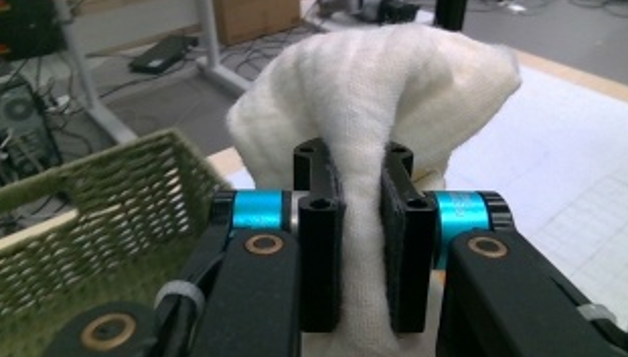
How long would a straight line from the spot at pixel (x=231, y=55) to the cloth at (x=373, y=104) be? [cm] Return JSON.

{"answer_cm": 237.2}

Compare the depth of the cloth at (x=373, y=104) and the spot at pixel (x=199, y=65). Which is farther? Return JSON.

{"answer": "spot at pixel (x=199, y=65)"}

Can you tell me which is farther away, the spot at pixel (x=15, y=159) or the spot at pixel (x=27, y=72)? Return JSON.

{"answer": "spot at pixel (x=27, y=72)"}

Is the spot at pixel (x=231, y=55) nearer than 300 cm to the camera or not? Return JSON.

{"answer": true}

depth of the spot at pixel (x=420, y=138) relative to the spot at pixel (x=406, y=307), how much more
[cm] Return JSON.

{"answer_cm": 4.3}

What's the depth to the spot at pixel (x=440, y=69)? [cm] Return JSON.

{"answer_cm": 12.0}

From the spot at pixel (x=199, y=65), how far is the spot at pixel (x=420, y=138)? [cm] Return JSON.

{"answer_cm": 218.3}

